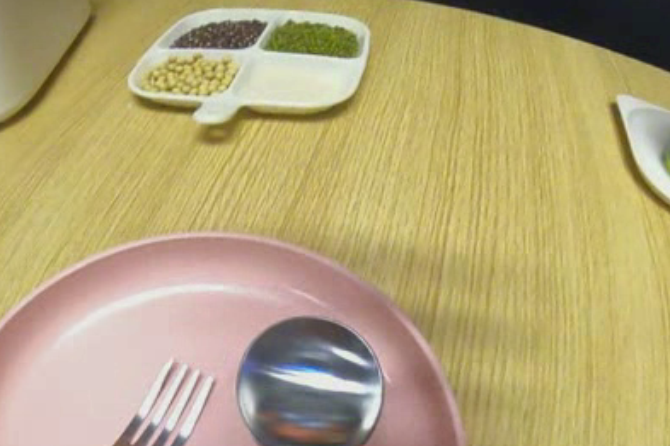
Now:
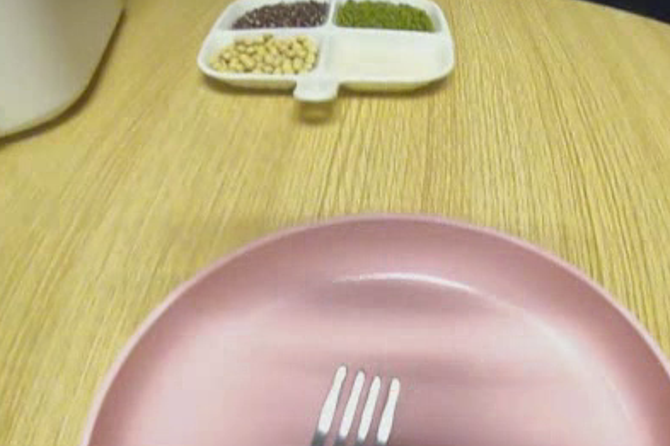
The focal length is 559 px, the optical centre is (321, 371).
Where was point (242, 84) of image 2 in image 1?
[161, 101]
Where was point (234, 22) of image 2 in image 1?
[175, 40]
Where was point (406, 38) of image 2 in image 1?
[323, 63]
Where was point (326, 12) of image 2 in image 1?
[261, 33]
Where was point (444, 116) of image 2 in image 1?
[334, 140]
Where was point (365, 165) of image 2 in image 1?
[245, 184]
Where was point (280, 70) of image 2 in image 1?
[195, 91]
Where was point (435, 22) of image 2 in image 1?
[358, 48]
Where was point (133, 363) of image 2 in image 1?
[0, 341]
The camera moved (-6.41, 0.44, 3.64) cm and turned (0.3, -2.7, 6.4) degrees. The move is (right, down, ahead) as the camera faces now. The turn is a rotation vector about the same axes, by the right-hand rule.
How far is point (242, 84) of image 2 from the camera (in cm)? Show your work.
In image 1: (161, 101)
Lens distortion: too large to triangulate
Depth by eye ≈ 28.8 cm
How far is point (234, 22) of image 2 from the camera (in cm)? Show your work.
In image 1: (175, 40)
Lens distortion: too large to triangulate
Depth by eye ≈ 32.6 cm
